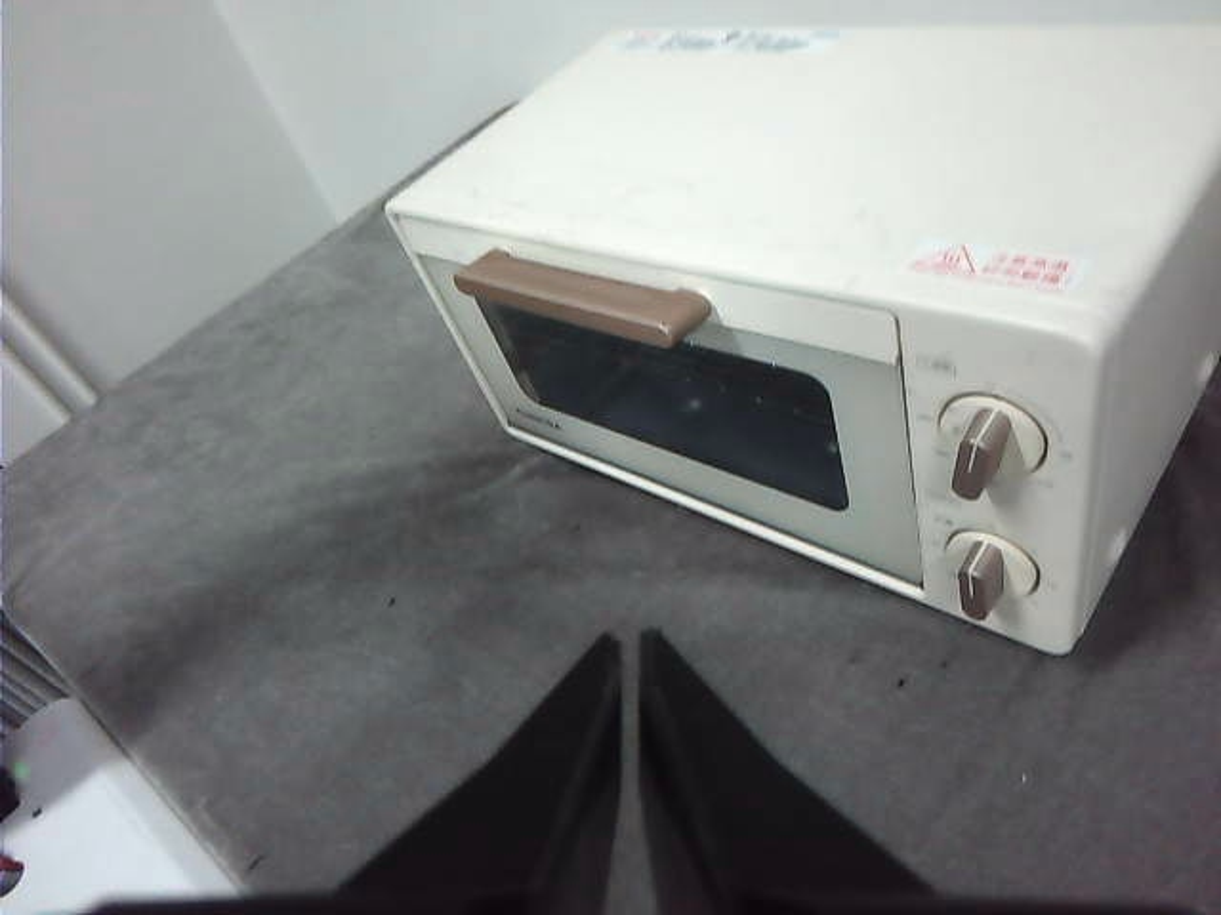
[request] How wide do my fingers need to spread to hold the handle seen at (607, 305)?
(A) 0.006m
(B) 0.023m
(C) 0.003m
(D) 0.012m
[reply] B
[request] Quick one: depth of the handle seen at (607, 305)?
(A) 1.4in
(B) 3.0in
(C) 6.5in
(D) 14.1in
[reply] D
